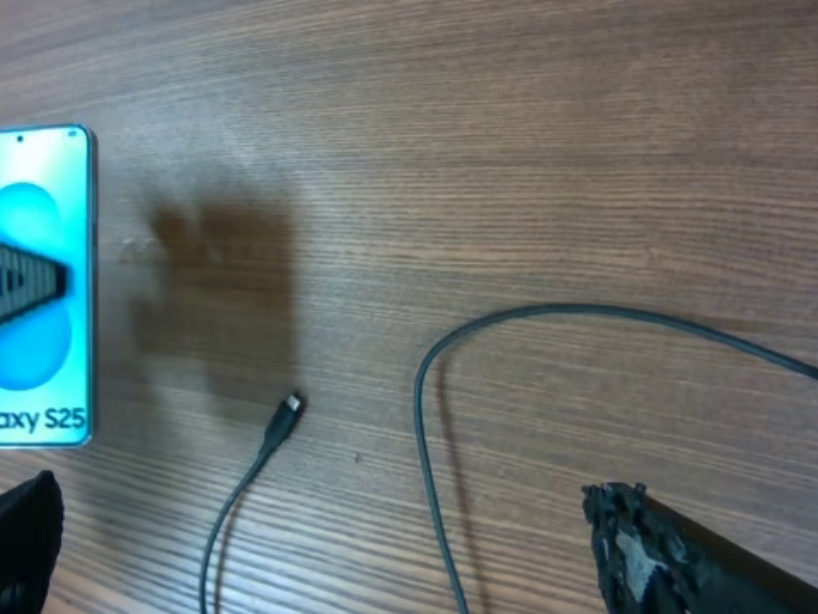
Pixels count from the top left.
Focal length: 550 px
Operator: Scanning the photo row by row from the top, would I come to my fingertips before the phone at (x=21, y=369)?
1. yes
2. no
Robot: 2
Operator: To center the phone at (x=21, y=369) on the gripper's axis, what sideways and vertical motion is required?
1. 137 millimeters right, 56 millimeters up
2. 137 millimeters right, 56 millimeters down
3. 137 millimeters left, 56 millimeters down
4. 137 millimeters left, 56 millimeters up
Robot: 3
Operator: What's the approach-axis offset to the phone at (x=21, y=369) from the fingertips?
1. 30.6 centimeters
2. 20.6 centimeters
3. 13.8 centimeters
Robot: 3
